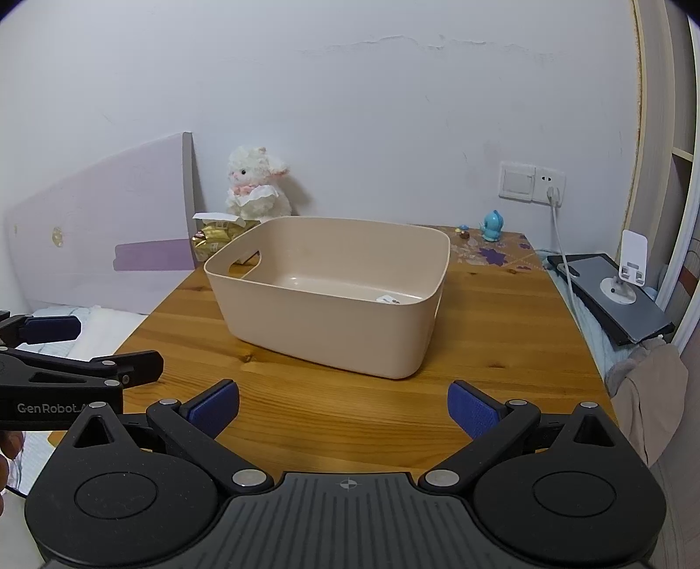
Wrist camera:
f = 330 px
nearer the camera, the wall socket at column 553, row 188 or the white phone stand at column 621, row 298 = the white phone stand
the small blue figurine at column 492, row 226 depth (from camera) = 66.7cm
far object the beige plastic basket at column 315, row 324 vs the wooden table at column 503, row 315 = the wooden table
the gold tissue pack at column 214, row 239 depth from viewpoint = 65.9cm
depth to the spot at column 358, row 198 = 77.5cm
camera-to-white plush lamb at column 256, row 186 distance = 68.6cm
